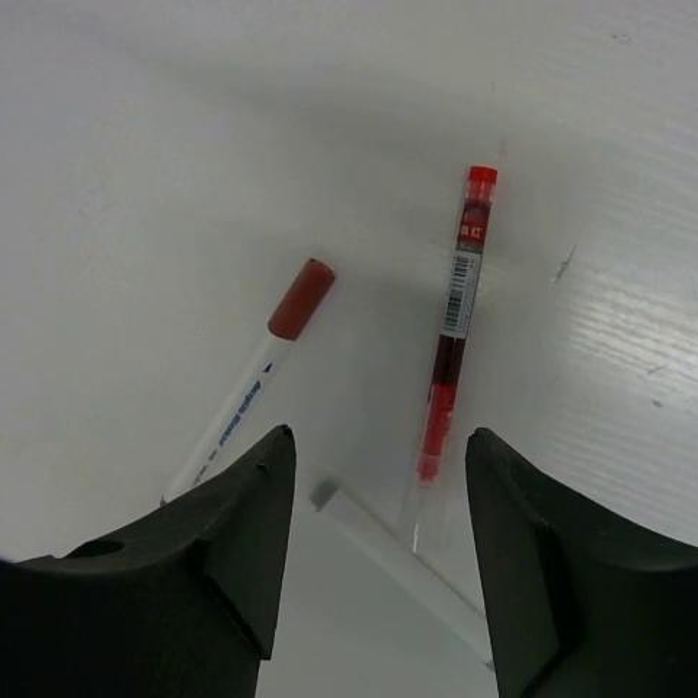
- Does the red gel pen at (451, 311) lie to the right of the gripper in the frame? Return JSON.
- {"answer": true}
- What 3D move in camera directions (left/right, up/down, forward/back) takes the brown-capped marker at (242, 399) to the position of the red gel pen at (451, 311)? (in centimeters) Round it. Use signs: + is left and down and forward. Return JSON.
- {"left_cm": -8, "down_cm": -3, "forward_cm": -3}
